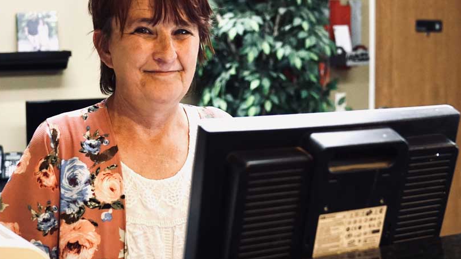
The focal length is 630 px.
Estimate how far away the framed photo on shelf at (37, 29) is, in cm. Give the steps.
Edge pixels: (16, 31), (58, 31)
Physical size ≈ 23.4 cm
Apparent size = 58 - 16 = 42 px
Depth = focal length · physical size / apparent size = 630 · 23.4 / 42 = 351.0 cm
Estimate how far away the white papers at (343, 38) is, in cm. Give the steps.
Edge pixels: (341, 25), (345, 52)
Physical size ≈ 18.4 cm
Apparent size = √((345 - 341)² + (52 - 25)²) = 27 px
Depth = focal length · physical size / apparent size = 630 · 18.4 / 27 = 429.3 cm
